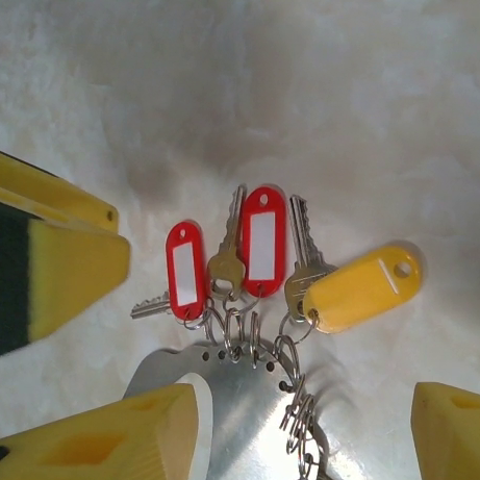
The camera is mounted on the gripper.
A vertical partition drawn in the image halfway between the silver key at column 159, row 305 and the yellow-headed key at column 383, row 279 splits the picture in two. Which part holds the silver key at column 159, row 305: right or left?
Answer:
Left
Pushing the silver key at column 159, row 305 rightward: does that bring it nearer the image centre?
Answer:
Yes
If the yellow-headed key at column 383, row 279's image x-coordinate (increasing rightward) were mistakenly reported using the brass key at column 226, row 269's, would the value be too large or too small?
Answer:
Too small
